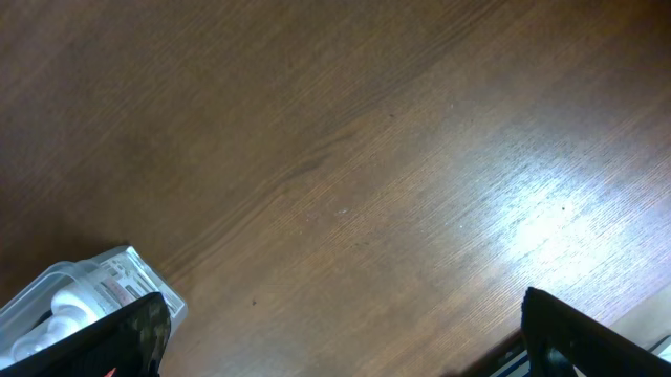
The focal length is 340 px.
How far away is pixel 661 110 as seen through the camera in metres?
0.368

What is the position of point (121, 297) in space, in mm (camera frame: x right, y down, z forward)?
(-202, 106, 322)

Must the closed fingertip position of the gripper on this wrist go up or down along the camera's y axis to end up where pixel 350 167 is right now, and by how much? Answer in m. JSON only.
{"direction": "up", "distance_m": 0.057}

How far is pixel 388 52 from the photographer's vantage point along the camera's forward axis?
14.23 inches

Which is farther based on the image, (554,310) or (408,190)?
(408,190)

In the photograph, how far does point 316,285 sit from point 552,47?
369 millimetres

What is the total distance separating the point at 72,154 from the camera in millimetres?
380

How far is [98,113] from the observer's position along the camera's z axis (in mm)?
373

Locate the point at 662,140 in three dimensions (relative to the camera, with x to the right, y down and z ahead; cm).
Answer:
(36.4, -5.1, 37.2)

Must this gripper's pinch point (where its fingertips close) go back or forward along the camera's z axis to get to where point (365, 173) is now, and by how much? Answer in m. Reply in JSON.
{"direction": "forward", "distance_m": 0.286}

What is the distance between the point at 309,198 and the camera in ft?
1.266

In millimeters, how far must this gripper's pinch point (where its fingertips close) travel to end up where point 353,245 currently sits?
302

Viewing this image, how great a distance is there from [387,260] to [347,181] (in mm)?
104

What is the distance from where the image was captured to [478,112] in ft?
1.214

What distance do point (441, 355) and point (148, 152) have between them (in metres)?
0.421

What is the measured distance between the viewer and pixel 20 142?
14.90 inches

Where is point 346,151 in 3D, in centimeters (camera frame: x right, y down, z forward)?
(1.6, -4.0, 37.7)

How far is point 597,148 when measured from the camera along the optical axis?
375mm

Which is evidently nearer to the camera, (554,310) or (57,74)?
(554,310)

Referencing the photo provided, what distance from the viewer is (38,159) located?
38.1 cm

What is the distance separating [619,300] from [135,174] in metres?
0.583

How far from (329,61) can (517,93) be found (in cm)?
20.6

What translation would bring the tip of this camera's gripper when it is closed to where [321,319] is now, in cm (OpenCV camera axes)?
(-1.3, 12.5, 31.3)

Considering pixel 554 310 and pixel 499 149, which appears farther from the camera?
pixel 499 149

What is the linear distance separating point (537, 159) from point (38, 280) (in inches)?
20.01
